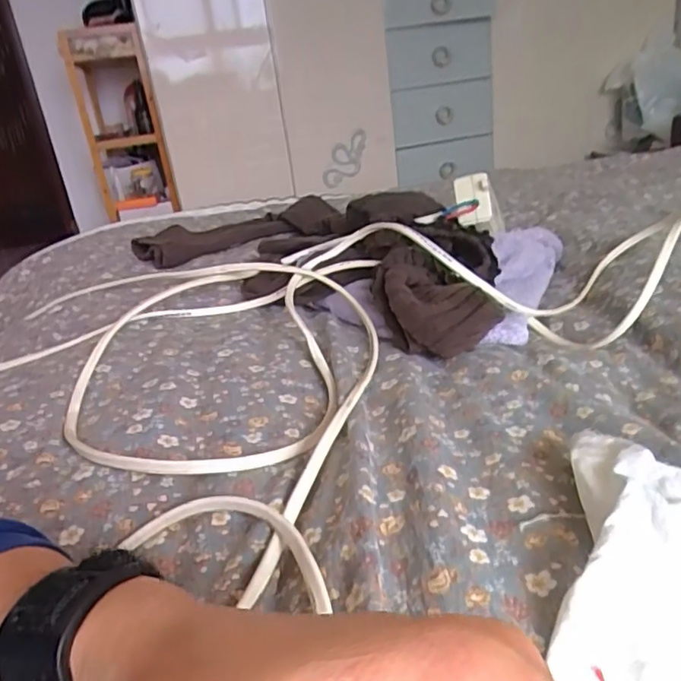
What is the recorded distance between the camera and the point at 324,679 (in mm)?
105

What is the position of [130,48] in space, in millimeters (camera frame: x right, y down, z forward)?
(-784, -1090, 2207)

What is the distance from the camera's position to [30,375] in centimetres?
48.2

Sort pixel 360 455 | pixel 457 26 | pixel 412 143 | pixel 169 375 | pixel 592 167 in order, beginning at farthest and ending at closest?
1. pixel 412 143
2. pixel 457 26
3. pixel 592 167
4. pixel 169 375
5. pixel 360 455

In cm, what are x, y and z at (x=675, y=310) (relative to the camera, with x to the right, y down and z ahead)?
(25.8, -2.3, 45.6)

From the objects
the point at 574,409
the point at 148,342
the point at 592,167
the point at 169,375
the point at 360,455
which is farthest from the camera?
the point at 592,167

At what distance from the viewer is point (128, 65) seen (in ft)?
7.415

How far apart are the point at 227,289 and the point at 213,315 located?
55mm

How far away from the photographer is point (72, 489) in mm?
346

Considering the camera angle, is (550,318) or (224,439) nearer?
(224,439)

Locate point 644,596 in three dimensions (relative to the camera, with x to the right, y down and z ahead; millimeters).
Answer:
(117, 98, 227)

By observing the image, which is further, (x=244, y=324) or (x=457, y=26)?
(x=457, y=26)

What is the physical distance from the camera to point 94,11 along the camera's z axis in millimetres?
2252

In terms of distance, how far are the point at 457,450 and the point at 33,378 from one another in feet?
1.113

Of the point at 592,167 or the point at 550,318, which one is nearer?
the point at 550,318

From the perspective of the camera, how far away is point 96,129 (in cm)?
241.0

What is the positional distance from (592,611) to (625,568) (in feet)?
0.078

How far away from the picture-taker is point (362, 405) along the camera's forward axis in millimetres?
402

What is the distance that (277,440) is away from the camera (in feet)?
1.222

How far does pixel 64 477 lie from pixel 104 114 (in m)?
2.492

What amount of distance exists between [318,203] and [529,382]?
532 mm

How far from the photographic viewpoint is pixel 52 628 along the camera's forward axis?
163mm

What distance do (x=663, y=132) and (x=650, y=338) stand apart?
2116 mm
